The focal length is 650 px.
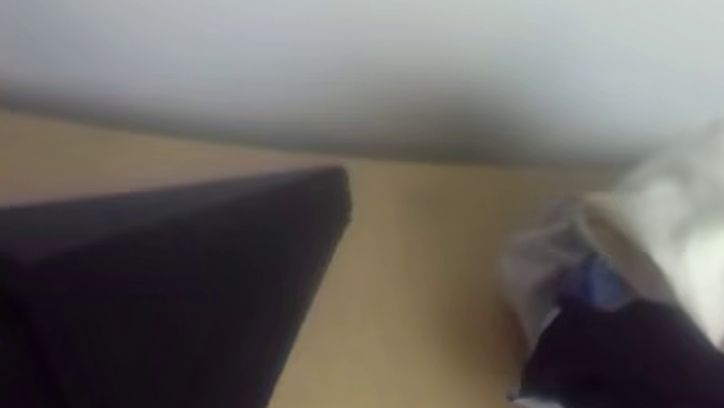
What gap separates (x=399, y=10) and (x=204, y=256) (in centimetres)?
51.7

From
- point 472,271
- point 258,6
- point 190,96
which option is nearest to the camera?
point 472,271

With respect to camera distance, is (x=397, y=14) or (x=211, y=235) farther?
(x=397, y=14)

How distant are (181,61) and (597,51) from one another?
0.42m

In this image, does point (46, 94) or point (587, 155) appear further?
point (46, 94)

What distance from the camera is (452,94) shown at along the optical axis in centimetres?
61.1

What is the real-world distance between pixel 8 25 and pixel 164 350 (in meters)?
0.75

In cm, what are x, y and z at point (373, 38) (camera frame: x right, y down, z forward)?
(0.9, -15.1, 58.6)

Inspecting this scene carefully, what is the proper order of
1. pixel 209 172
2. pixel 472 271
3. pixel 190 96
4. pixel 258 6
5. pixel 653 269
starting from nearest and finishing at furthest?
pixel 653 269 → pixel 472 271 → pixel 209 172 → pixel 258 6 → pixel 190 96

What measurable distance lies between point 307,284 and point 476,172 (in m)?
0.42

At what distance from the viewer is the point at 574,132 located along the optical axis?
61.6 cm

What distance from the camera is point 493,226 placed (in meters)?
0.46

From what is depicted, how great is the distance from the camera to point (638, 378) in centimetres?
26.2

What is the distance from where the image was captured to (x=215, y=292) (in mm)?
80

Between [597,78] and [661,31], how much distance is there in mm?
76

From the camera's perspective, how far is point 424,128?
645mm

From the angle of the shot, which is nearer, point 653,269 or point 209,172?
point 653,269

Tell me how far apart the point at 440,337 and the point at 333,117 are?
0.32 m

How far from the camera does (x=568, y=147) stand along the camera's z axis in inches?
24.84

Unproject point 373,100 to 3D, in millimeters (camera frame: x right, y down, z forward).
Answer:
(11, -101, 633)

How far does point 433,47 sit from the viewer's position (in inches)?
22.82

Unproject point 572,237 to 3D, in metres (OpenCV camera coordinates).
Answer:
(0.123, 0.023, 0.374)

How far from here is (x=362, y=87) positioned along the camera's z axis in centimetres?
62.5
